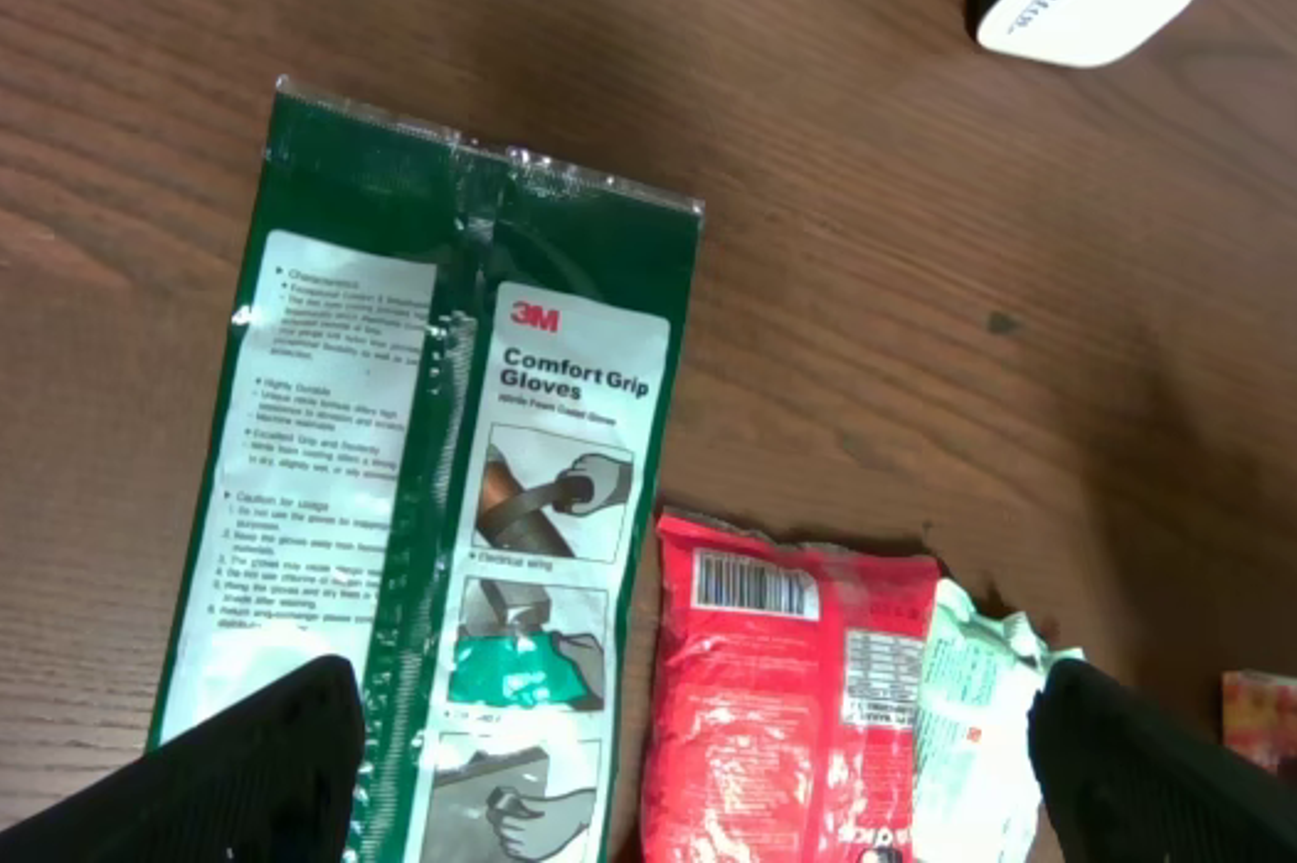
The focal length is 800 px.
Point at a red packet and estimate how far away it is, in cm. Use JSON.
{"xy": [797, 691], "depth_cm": 26.0}
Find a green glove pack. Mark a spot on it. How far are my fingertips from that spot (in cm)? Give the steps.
Where the fingertips would meet: pixel (684, 705), depth ≈ 9.5 cm
Green glove pack: pixel (427, 469), depth ≈ 24.4 cm
Ahead = object depth − fingertip depth = 24.4 − 9.5 = 14.9 cm
Right of the fingertips ≈ -8.0 cm
Down from the fingertips ≈ -1.9 cm
Straight-line distance = √(ahead² + right² + down²) = √(14.9² + (-8.0)² + (-1.9)²) = 17.0 cm
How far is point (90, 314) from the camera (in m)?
0.228
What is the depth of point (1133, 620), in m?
0.366
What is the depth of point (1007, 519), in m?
0.344
